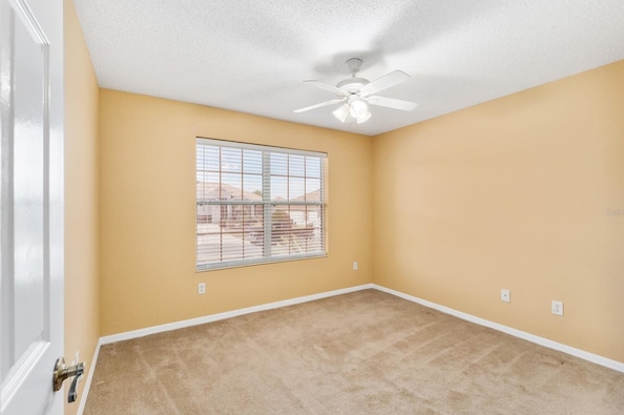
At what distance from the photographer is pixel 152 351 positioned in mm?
2723

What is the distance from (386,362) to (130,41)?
10.5 ft

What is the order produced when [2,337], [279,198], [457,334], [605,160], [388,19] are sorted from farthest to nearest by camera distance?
[279,198]
[457,334]
[605,160]
[388,19]
[2,337]

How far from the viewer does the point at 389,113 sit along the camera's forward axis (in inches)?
149

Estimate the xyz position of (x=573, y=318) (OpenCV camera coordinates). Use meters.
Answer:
(2.34, 1.00, 2.73)

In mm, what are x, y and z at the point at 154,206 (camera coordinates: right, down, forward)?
(-1672, -8, 3185)

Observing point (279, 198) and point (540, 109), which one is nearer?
point (540, 109)

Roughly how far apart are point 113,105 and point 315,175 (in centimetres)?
256

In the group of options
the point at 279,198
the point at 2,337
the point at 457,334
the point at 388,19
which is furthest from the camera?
the point at 279,198

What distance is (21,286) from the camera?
1.73 feet

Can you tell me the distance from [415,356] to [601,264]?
1749 mm

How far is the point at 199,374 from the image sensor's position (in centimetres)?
236

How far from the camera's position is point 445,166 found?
3.84 meters

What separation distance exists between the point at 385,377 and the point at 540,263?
194cm

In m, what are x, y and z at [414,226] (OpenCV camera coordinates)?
(1.43, 0.27, 4.25)

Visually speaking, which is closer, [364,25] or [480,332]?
[364,25]

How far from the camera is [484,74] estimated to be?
2.71 m

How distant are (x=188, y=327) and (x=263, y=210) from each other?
161 centimetres

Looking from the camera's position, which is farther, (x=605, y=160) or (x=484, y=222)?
(x=484, y=222)

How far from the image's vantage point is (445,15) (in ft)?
6.23

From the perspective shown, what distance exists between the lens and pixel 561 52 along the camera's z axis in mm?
2347

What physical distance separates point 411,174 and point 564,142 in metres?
1.75

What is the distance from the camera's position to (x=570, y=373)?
2.41m
